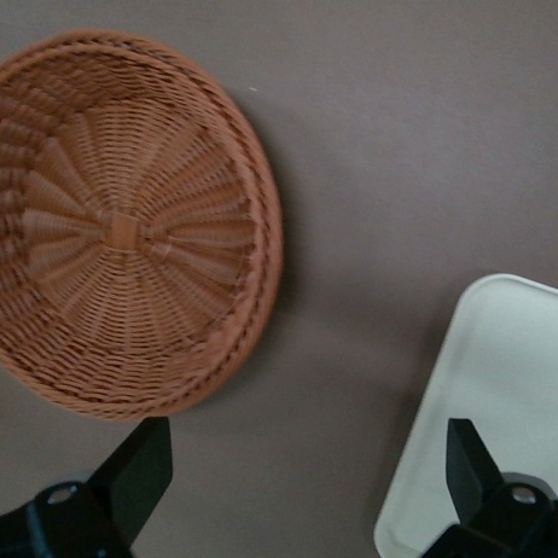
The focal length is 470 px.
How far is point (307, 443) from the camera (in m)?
0.401
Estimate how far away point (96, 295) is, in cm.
40.3
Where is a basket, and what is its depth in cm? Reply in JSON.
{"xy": [120, 234], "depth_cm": 39.0}
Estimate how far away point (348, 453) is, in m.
0.395
